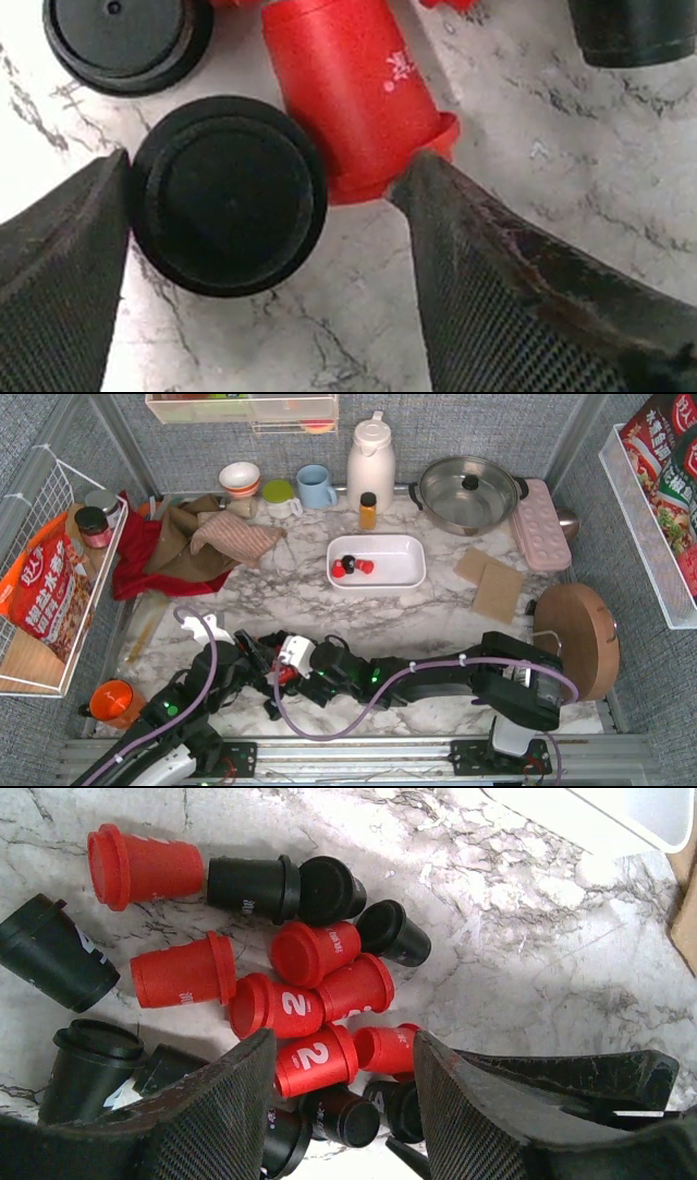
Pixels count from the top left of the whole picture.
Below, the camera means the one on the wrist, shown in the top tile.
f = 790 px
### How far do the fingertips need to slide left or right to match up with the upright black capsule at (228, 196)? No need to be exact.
4mm left

